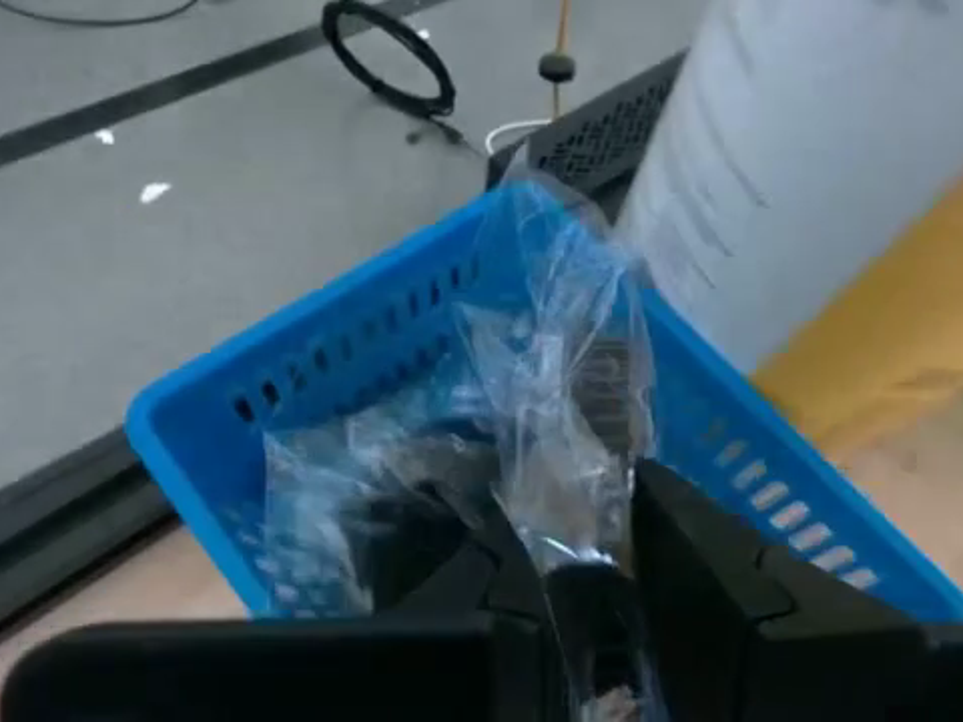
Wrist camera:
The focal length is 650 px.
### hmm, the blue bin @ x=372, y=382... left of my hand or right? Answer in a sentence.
Relative to my fingers, the blue bin @ x=372, y=382 is on my left.

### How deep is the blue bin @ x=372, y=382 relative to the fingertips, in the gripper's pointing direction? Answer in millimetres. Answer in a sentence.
The forward offset of the blue bin @ x=372, y=382 from the gripper's fingertips along the gripper's pointing direction is 72 mm.

